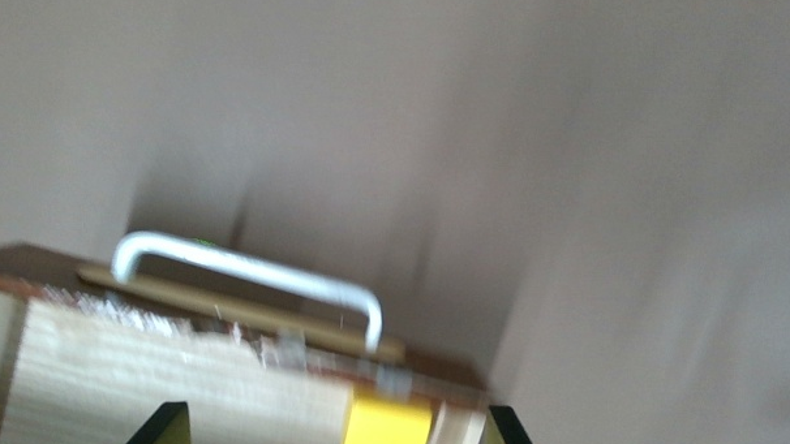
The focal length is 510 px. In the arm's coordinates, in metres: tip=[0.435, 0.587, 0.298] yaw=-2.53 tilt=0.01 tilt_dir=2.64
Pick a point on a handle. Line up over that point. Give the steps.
Handle: pixel (344, 294)
Spot straight below the gripper: (355, 300)
Error right in the image: about -0.007 m
Error up in the image: about 0.005 m
Image right, in the arm's axes = (cos(yaw), sin(yaw)) = (cos(-2.53), sin(-2.53)) = (-0.819, -0.574)
Image up, in the arm's axes = (-sin(yaw), cos(yaw)) = (0.574, -0.819)
Move = error right * image right + error up * image up = -0.007 * (-0.819, -0.574) + 0.005 * (0.574, -0.819) = (0.009, 0.000) m
New position = tip + move = (0.435, 0.587) + (0.009, 0.000) = (0.444, 0.587) m
Distance to move = sqrt(0.009^2 + 0.000^2) = 0.009 m
Lined up to begin with (within 0.02 m)? 0.009 < 0.02, so yes
